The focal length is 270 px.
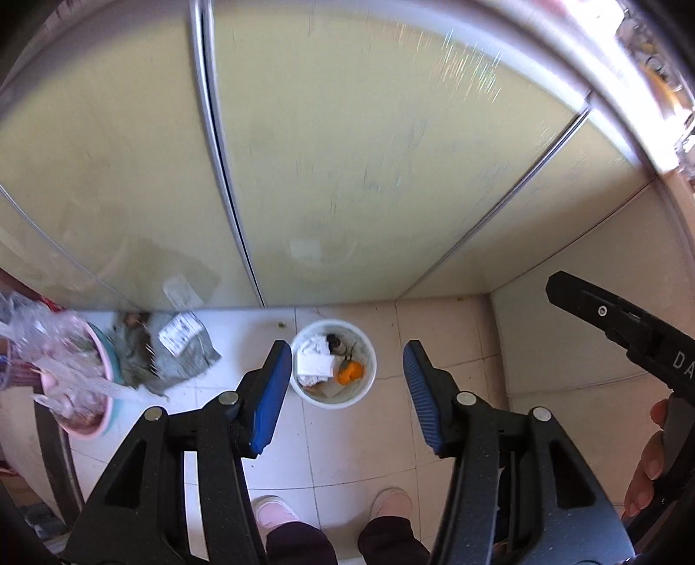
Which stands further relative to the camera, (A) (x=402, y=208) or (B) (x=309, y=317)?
(B) (x=309, y=317)

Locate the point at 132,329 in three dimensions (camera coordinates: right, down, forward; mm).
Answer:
(-583, 134, 541)

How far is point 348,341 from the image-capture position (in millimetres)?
592

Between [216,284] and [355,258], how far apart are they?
0.884 ft

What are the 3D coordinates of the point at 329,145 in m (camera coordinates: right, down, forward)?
(-0.016, -0.121, 0.219)

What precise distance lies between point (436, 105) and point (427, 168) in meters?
0.084

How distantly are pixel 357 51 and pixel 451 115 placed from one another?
104 millimetres

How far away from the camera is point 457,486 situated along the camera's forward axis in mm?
43

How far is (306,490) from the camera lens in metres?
0.525

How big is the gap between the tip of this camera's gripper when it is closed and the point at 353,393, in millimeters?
436

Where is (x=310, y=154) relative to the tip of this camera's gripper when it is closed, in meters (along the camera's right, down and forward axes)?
(-0.034, -0.151, 0.095)

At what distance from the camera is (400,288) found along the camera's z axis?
649 mm

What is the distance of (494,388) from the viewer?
2.349 ft

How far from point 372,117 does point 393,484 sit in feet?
2.614

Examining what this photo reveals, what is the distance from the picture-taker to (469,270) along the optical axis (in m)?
0.583

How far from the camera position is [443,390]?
3.15 inches

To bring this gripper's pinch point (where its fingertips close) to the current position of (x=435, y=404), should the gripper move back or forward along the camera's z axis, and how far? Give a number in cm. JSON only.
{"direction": "back", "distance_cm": 5.5}

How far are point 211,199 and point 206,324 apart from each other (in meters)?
0.491

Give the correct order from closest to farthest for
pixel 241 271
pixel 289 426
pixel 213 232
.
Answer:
pixel 213 232 < pixel 241 271 < pixel 289 426

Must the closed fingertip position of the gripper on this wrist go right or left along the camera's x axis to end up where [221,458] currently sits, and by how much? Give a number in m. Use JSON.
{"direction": "left", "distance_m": 0.031}

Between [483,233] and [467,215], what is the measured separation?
3.03 inches

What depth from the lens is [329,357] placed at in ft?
1.925

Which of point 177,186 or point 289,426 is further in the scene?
point 289,426

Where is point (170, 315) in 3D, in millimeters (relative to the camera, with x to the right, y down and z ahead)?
(-455, 91, 572)

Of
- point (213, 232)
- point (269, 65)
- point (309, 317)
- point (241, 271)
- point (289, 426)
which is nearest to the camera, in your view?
point (269, 65)

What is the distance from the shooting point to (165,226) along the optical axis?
11.00 inches

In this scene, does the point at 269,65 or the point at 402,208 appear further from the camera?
the point at 402,208
